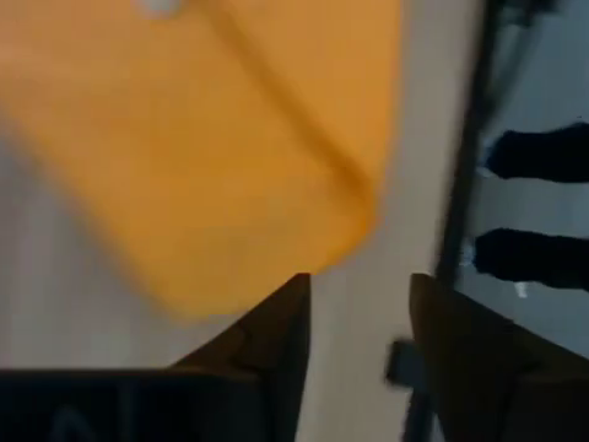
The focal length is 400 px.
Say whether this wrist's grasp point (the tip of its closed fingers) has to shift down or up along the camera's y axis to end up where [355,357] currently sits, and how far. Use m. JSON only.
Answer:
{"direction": "down", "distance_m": 0.057}

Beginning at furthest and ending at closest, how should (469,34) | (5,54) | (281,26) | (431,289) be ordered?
(469,34) > (281,26) > (5,54) > (431,289)

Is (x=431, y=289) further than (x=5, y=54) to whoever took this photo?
No

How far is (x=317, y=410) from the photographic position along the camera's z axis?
0.215m

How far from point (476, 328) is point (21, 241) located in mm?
171

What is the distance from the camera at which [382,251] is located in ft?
0.738

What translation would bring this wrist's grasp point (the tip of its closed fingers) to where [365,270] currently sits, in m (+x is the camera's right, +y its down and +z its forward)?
(0.020, 0.008, 0.113)

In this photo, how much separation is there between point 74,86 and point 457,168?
0.204m

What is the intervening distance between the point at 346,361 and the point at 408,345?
4.1 centimetres

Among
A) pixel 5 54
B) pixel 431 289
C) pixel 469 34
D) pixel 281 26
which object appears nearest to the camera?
pixel 431 289

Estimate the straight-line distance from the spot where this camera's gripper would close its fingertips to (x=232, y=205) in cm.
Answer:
10.2

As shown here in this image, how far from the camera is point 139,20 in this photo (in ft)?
0.579

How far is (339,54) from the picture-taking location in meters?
0.209

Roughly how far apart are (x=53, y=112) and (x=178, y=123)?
0.155 ft

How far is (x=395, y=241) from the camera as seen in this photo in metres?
0.228

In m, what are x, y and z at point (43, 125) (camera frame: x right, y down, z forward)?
(-0.099, -0.038, 0.167)

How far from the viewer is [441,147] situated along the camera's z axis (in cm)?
23.5

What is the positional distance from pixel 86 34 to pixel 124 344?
5.16 inches

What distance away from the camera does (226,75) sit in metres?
0.190

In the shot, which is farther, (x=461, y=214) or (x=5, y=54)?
(x=461, y=214)

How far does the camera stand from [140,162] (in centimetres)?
17.9

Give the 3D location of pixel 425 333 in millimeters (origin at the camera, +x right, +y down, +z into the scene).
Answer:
(30, 26, 89)

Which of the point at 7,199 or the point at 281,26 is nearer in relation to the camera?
the point at 7,199

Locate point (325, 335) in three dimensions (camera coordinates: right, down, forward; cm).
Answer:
(1.8, 6.2, 21.5)

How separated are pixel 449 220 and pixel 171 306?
0.166m

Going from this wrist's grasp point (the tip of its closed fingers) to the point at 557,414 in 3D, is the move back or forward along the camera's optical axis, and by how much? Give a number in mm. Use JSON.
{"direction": "back", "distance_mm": 63}

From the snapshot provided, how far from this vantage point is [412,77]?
8.92 inches
